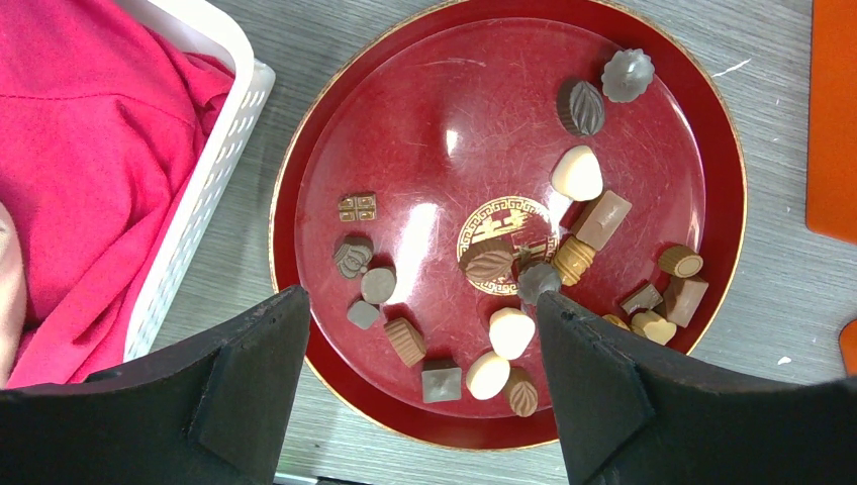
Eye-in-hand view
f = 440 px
<question>A hand reaching in from which edge of the photo is less likely to knock the pink cloth located at <111, 101>, right or left?</question>
<answer>Right</answer>
<question>Seen from the wrist camera, if a straight sideways move brings the gripper against the chocolate located at <596, 224>, which side of the chocolate located at <596, 224>, left or right, stays untouched?</question>
<answer>Right</answer>
<question>Would the pink cloth located at <111, 101> appear on the left or right if this photo were shown unmirrored?</question>
<answer>Left</answer>
<question>Viewing the camera frame correctly, on which side of the gripper is the chocolate located at <596, 224>, right or left?</question>
<answer>Right</answer>
<question>A vertical line starts at the photo's centre and slides sideways. To cross the white basket located at <194, 24> before reaching a side edge, which way should it slide, left or right?</question>
<answer>Left</answer>
